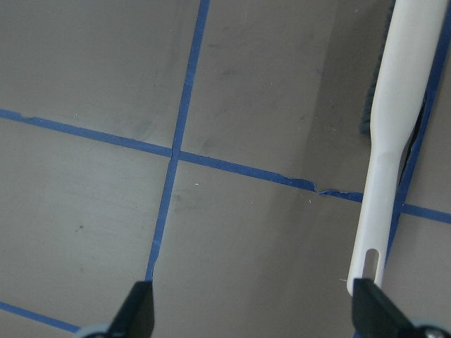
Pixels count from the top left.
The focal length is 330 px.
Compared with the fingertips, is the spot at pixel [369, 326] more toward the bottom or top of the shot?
The spot at pixel [369, 326] is closer to the bottom edge than the fingertips.
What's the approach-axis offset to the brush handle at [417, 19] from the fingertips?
11.7 cm ahead.
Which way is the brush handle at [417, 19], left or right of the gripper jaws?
Easy: right.
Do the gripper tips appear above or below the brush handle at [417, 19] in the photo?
The gripper tips appear below the brush handle at [417, 19] in the photo.
